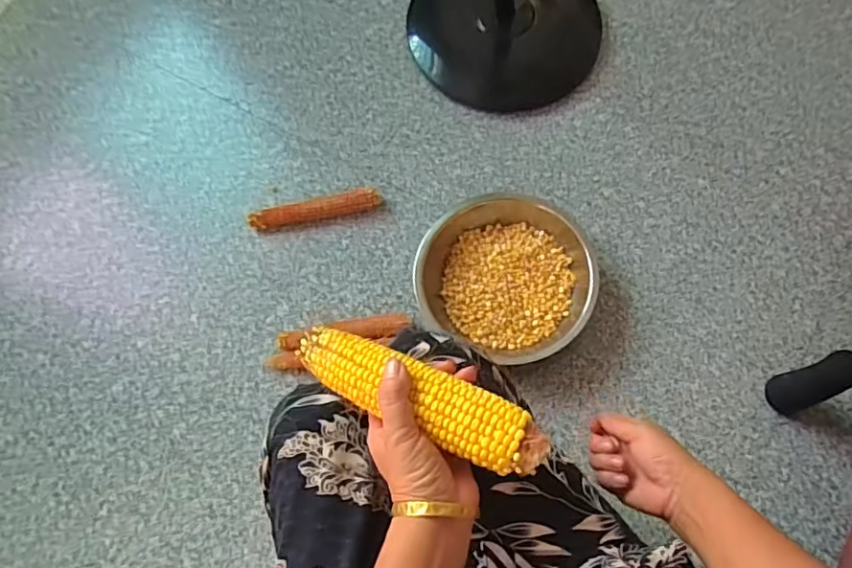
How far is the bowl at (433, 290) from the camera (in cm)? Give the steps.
Opposite edges: (411, 280), (599, 280)
Real span: about 30.5 cm
Apparent span = 599 - 411 = 188 px
Focal length: about 560 px
Distance from the camera = focal length * real span / apparent span = 560 * 30.5 / 188 = 90.9 cm
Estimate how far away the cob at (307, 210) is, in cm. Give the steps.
Opposite edges: (249, 225), (382, 197)
Real span: about 23.5 cm
Apparent span = sqrt((382 - 249)^2 + (225 - 197)^2) = 136 px
Distance from the camera = focal length * real span / apparent span = 560 * 23.5 / 136 = 96.8 cm
